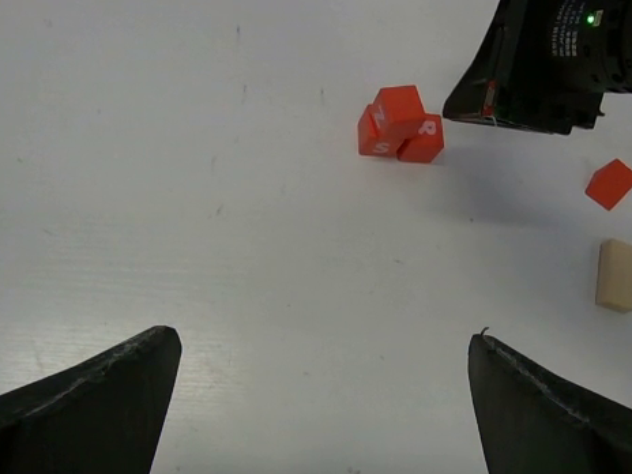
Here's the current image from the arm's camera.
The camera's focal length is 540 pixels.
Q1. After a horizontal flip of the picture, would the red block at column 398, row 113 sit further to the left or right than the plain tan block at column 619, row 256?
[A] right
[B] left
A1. [A]

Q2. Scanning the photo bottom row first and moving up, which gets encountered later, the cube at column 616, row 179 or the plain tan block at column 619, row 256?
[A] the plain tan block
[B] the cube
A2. [B]

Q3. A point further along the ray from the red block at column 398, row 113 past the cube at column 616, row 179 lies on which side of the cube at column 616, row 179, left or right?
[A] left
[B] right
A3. [B]

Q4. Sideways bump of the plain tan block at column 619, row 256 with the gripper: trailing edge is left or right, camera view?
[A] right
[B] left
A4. [B]

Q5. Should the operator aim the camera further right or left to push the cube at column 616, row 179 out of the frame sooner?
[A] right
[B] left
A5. [B]

